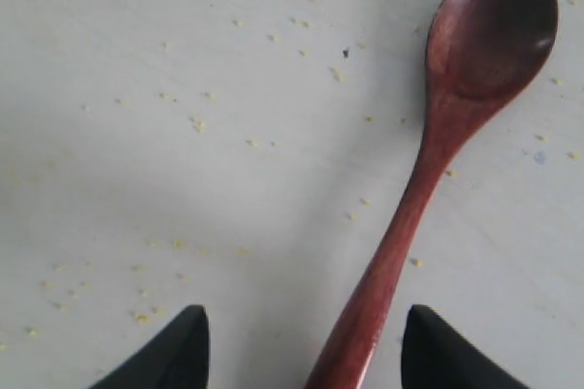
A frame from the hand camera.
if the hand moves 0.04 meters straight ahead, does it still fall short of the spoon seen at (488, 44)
Yep.
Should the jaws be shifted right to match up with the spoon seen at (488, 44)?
Yep.
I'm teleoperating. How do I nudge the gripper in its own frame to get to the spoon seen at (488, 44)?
Right 0.062 meters, up 0.068 meters, forward 0.072 meters.
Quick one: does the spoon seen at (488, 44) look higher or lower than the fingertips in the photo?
Higher.
